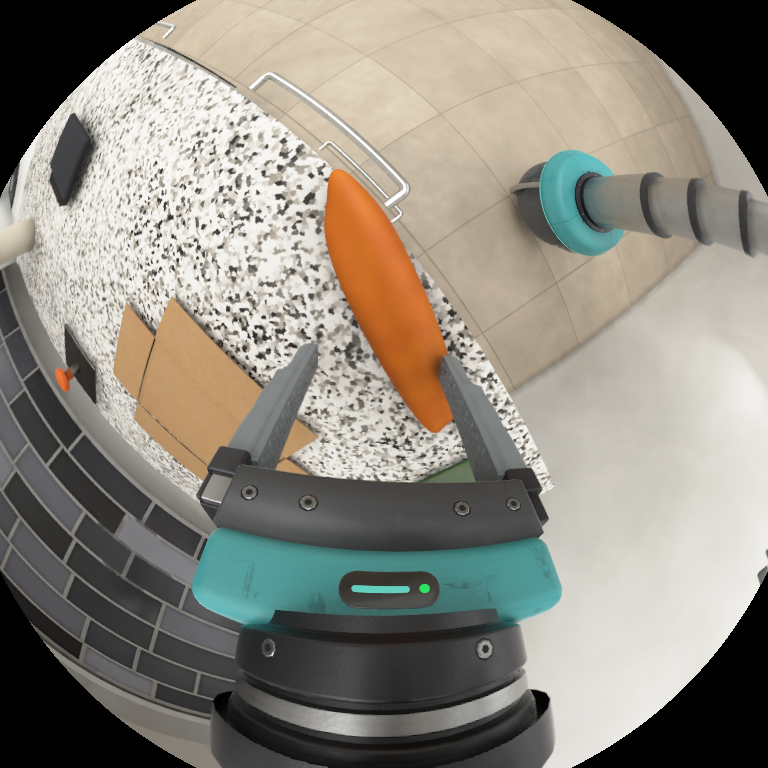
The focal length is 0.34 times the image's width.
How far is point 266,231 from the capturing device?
5.92 inches

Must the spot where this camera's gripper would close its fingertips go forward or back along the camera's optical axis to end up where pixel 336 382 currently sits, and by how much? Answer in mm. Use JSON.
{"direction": "forward", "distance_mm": 50}

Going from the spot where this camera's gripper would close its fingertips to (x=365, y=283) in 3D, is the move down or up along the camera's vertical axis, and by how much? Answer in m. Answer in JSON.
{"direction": "up", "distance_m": 0.043}

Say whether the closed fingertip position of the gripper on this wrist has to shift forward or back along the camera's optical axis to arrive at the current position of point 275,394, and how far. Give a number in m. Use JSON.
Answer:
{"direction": "back", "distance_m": 0.062}

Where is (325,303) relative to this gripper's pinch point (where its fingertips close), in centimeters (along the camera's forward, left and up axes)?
(1.3, 4.0, 4.4)

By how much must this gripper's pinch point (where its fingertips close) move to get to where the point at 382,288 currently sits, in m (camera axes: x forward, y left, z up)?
(-0.028, -0.002, 0.039)

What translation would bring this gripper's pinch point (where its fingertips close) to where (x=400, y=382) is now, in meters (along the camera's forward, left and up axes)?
(0.013, -0.014, -0.014)

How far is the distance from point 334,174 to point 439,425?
0.197 m

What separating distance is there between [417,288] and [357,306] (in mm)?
38

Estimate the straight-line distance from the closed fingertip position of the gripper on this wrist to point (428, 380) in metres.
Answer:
0.036

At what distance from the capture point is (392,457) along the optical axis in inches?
10.49

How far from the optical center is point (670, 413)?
0.527 m

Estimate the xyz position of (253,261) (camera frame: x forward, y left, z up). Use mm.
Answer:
(162, 99, 93)

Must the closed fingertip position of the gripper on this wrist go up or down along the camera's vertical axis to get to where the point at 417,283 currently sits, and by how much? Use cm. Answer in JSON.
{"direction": "up", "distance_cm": 4.4}

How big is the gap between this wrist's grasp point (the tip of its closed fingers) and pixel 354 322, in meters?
0.042

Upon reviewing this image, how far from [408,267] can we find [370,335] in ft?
0.165

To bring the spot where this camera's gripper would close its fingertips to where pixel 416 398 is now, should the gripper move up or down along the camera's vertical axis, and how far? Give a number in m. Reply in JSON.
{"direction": "down", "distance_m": 0.026}

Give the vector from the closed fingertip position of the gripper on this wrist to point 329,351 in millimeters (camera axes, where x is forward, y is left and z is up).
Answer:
(35, 41, 11)

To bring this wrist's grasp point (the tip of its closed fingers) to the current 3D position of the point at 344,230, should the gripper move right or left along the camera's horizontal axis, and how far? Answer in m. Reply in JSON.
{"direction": "left", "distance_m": 0.019}

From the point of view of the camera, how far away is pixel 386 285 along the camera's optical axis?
0.137m
